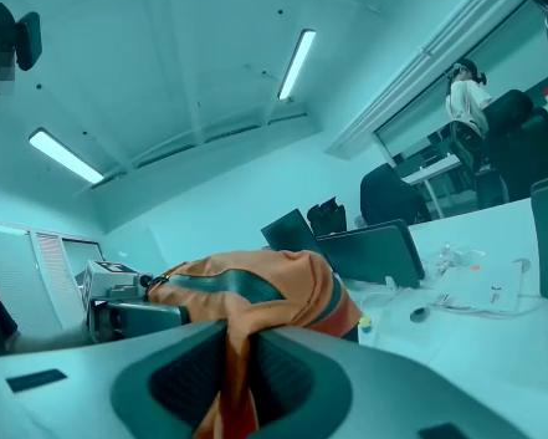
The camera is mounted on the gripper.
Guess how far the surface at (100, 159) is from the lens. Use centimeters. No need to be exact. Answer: 229 cm.
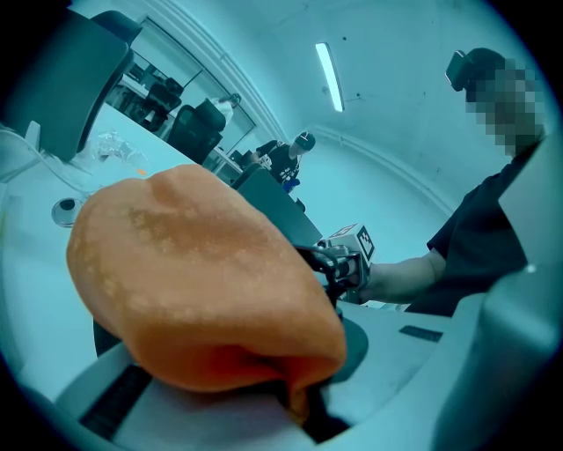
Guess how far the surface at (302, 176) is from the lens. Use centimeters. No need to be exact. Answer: 261 cm.
